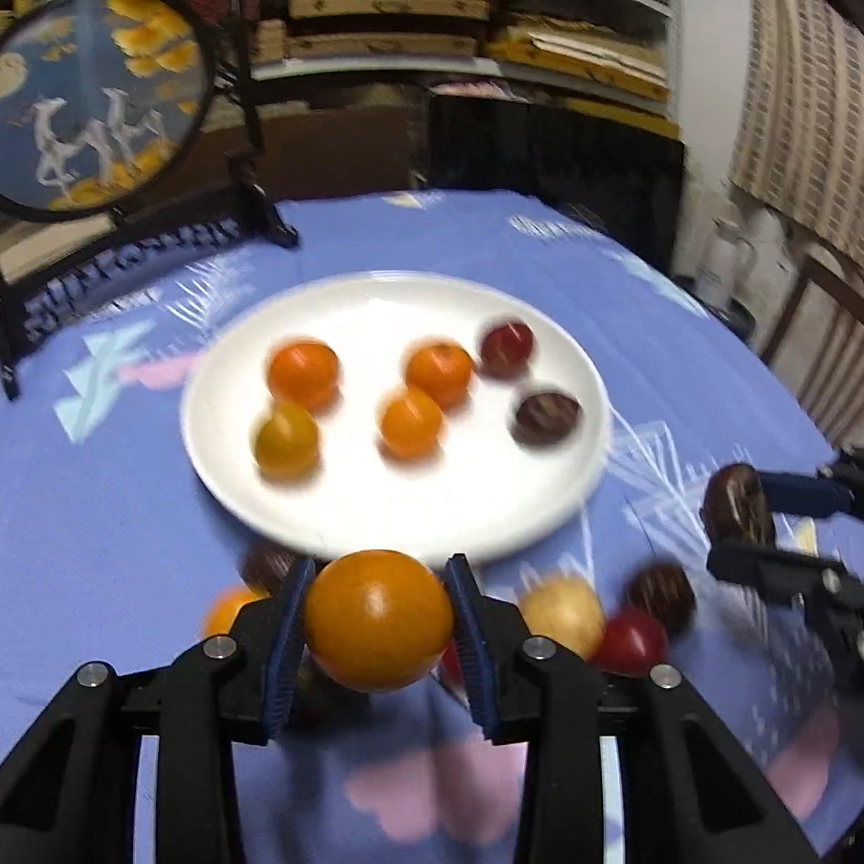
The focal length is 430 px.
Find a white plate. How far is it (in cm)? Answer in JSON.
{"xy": [482, 500], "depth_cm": 21.9}
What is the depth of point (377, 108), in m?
0.885
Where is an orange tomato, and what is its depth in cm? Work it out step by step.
Location: (440, 367)
Edge pixels: (413, 352), (468, 388)
Size in the image = sqrt((468 - 413)^2 + (388 - 352)^2) = 66 px
Actual size: about 3.8 cm
Depth = focal length * actual size / size in the image = 430 * 3.8 / 66 = 24.8 cm
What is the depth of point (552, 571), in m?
0.196
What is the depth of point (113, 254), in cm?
38.6
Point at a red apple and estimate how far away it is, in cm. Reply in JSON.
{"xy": [634, 643], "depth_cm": 13.8}
